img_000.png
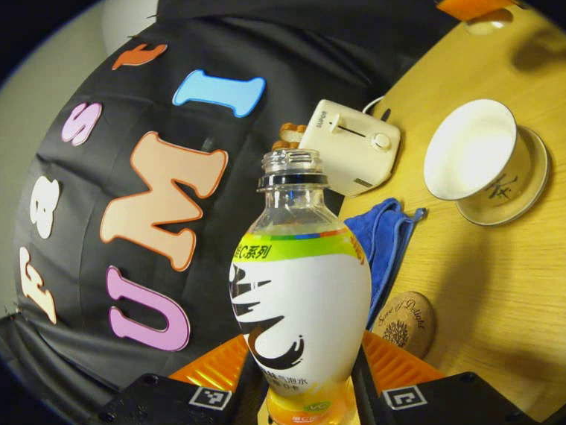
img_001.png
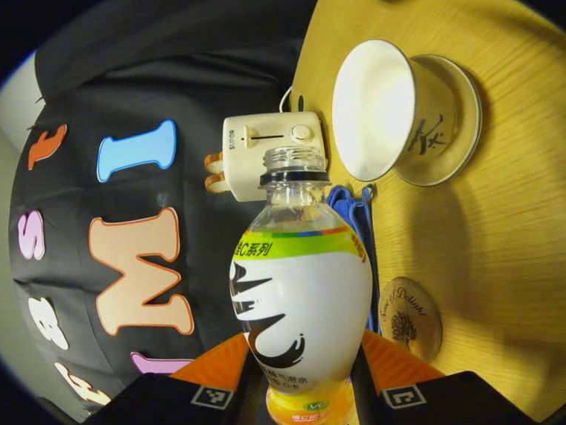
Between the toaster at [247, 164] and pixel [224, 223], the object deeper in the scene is pixel [224, 223].
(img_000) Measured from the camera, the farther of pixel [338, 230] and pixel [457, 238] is pixel [457, 238].
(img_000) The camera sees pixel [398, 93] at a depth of 0.51 metres.
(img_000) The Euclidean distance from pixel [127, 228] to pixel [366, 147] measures 0.65 metres.
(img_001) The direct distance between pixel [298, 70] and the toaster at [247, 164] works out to 0.38 metres.
